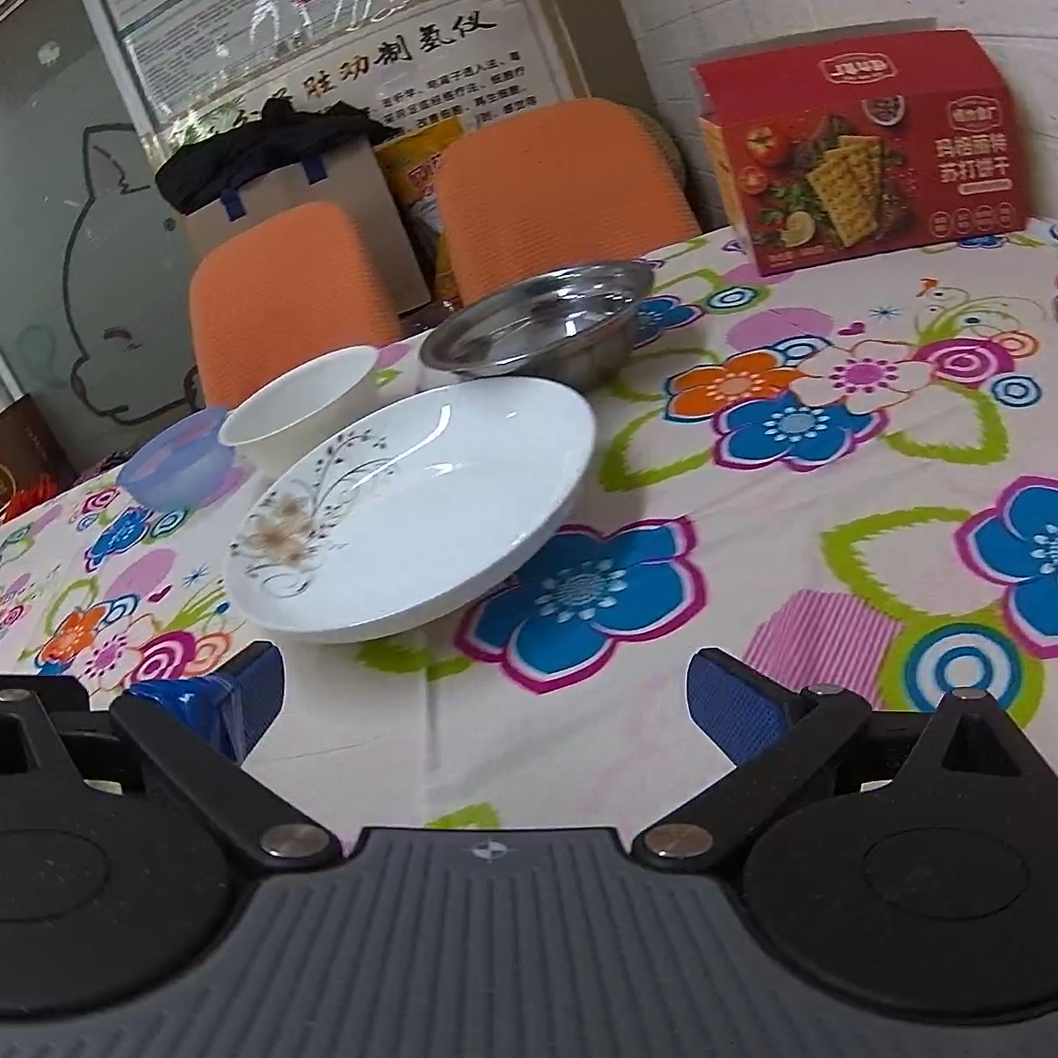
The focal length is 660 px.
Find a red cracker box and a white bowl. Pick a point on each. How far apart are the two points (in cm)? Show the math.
Red cracker box: at (845, 148), depth ~ 34.6 cm
White bowl: at (406, 516), depth ~ 32.1 cm
Difference across the image ~ 36.5 cm
Depth difference = 34.6 - 32.1 = 2.5 cm
Total distance = sqrt(difference across the image**2 + depth difference**2) = sqrt(36.5**2 + 2.5**2) = 36.6 cm
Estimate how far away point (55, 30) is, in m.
1.04
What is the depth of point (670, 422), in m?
0.31
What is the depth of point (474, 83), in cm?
121.4
